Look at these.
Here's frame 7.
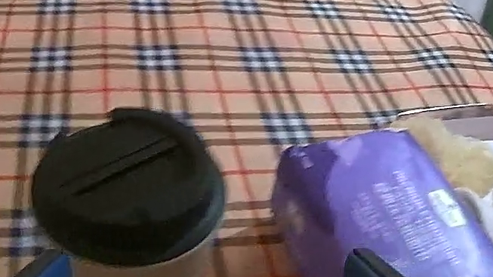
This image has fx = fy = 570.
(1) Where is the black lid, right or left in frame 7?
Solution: left
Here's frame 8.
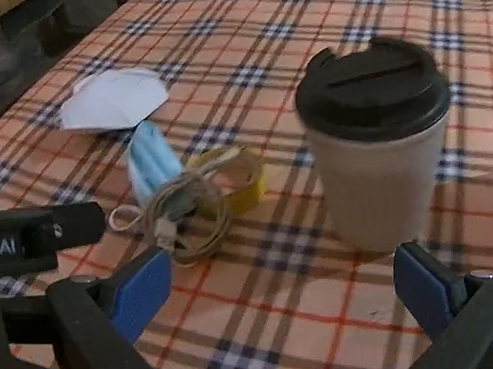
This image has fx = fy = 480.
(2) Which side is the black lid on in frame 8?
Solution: right
